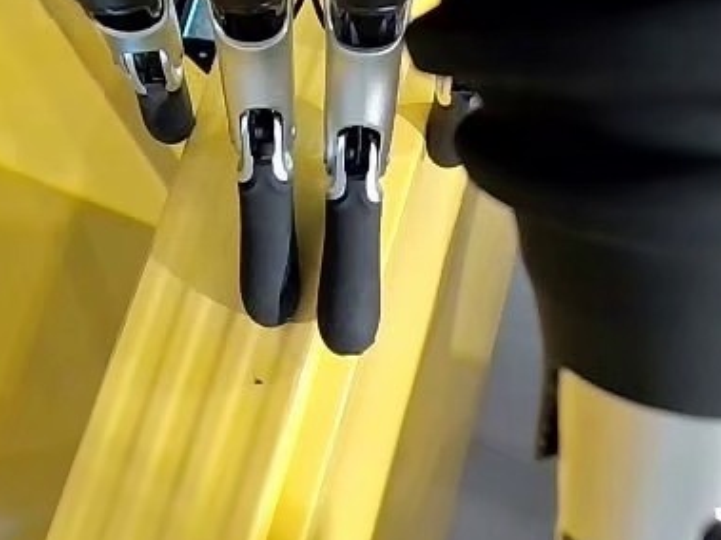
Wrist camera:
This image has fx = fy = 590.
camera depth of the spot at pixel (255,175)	12.1 centimeters
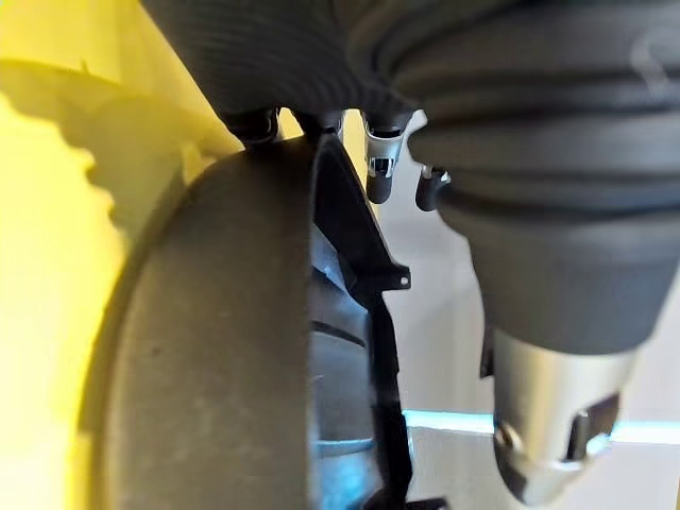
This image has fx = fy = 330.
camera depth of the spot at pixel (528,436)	7.0 centimeters
